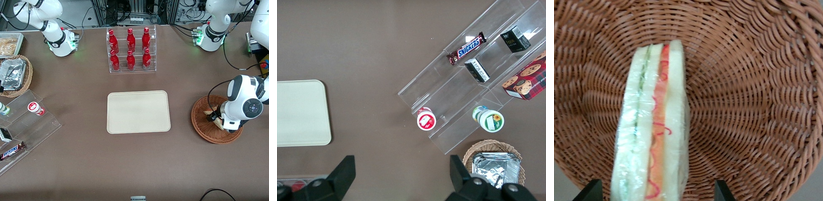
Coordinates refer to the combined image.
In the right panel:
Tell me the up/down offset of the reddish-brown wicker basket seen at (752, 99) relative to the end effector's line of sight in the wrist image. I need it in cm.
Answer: up: 6.8
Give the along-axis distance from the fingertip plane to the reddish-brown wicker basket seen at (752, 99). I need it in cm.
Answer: 5.1
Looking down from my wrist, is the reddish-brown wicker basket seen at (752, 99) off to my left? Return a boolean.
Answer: false
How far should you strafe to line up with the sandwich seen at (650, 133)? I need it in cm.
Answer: left: 0.6
